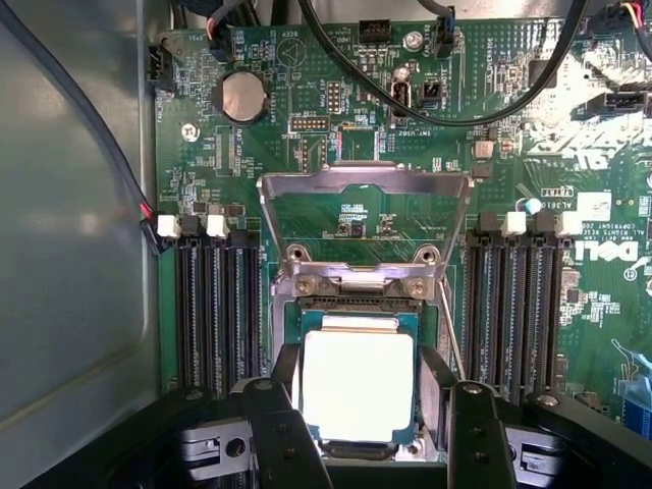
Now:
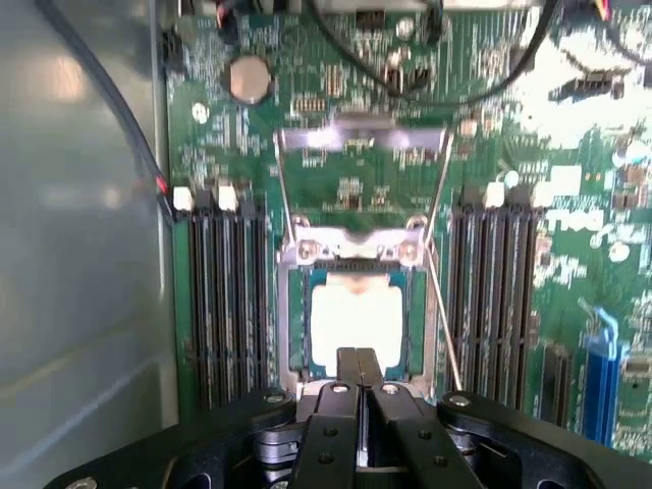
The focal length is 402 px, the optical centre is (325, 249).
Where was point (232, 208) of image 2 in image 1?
[223, 236]
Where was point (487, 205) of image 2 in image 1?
[506, 234]
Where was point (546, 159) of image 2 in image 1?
[572, 182]
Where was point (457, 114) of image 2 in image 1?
[471, 134]
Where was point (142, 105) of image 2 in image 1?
[126, 124]
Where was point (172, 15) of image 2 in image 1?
[163, 29]
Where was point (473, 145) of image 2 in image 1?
[489, 167]
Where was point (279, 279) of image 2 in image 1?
[274, 314]
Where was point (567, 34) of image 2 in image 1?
[593, 46]
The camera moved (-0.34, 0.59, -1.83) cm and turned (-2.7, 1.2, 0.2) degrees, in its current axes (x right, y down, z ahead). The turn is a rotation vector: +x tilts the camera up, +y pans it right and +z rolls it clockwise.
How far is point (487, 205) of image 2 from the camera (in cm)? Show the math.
In image 1: (506, 234)
Lens distortion: small
Corrected for the turn = (506, 234) rotated by (2.7, -1.2, -0.2) degrees = (496, 215)
Parallax in y = 215 - 205 = 10 px
Pixels from centre = 215 - 249 = -34 px
Depth = (focal length * move down - pixels from centre * move ahead) / parallax = (402 * 0.59 - (-34) * (-1.83)) / 10 = (237.18 - 62.22) / 10 = 174.96 / 10 = 17.5 cm
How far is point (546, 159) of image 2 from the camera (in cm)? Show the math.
In image 1: (572, 182)
Lens distortion: small
Corrected for the turn = (572, 182) rotated by (2.7, -1.2, -0.2) degrees = (562, 162)
Parallax in x = 562 - 546 = 16 px
Pixels from centre = 562 - 325 = 237 px
Depth = (focal length * move right - pixels from centre * move ahead) / parallax = (402 * (-0.34) - 237 * (-1.83)) / 16 = (-136.68 - (-433.71)) / 16 = 297.03 / 16 = 18.6 cm
